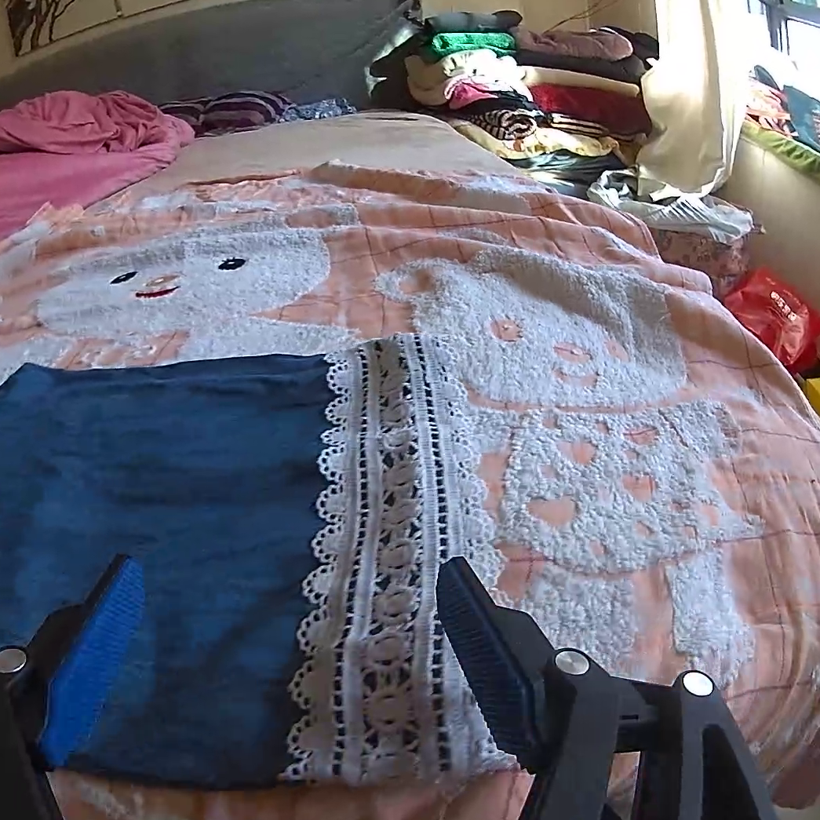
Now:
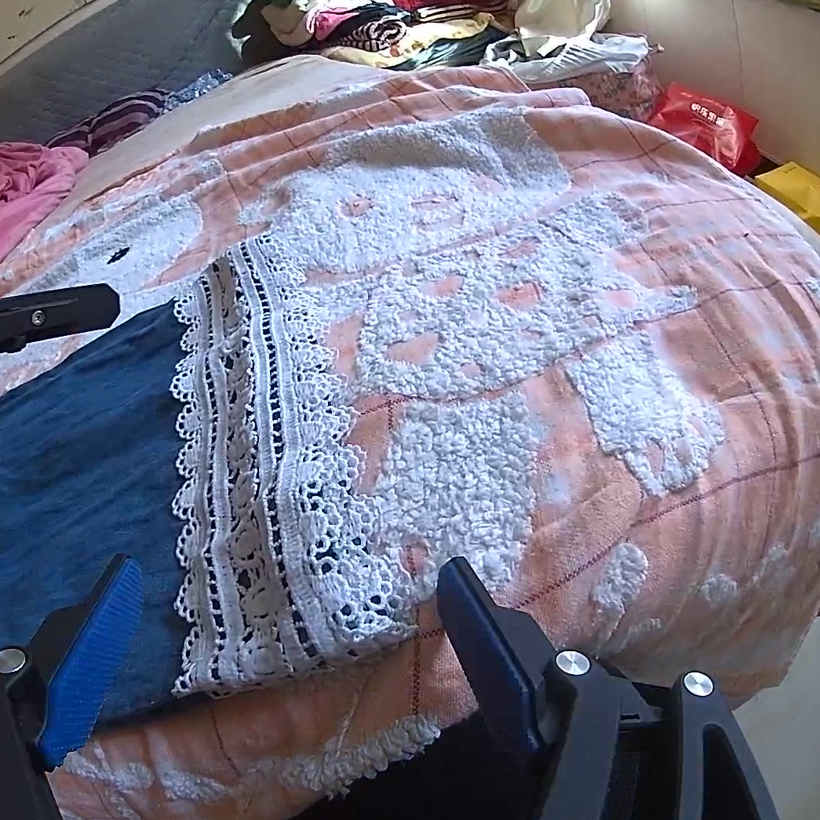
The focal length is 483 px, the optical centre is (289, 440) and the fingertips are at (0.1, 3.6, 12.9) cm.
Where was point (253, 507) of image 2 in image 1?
[410, 623]
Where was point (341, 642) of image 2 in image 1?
[473, 764]
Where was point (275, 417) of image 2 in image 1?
[442, 543]
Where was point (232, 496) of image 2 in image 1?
[377, 600]
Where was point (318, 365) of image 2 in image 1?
[484, 504]
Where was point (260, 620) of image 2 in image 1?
[386, 725]
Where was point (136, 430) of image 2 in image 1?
[264, 488]
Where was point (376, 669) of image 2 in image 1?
[469, 787]
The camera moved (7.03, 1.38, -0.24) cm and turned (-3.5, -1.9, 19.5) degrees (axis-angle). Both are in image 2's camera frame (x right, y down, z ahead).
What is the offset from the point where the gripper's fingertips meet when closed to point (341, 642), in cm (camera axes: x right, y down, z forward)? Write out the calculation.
Match in image 1: (473, 764)
Lens distortion: too large to triangulate
Depth by eye ≈ 11.2 cm
Right of the camera ≈ 1.3 cm
Down from the camera ≈ 5.0 cm
Offset = (right, down, depth) - fingertips = (1.3, 5.0, 11.2) - (0.1, 3.6, 12.9) = (1.2, 1.4, -1.7) cm
Between the fingers? yes
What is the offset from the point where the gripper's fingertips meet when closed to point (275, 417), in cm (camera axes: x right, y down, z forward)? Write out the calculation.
Match in image 1: (442, 543)
Lens distortion: small
With the camera's turn undone = (442, 543) rotated by (3.5, 1.9, -19.5) degrees = (479, 454)
Parallax in x = 479 - 275 = 204 px
Pixels from centre = 479 - 289 = 190 px
Depth = (focal length × move right - pixels from centre × move ahead) / parallax = (483 × 7.03 - 190 × (-0.24)) / 204 = (3395.49 - (-45.6)) / 204 = 3441.09 / 204 = 16.9 cm
Right of the camera = (x - centre x) × depth / focal length = (275 - 289) × 16.9 / 483 = -0.5 cm
Down from the camera = (y - centre y) × depth / focal length = (417 - 440) × 16.9 / 483 = -0.8 cm
Offset = (right, down, depth) - fingertips = (-0.5, -0.8, 16.9) - (0.1, 3.6, 12.9) = (-0.6, -4.4, 4.0) cm
Between the fingers? no
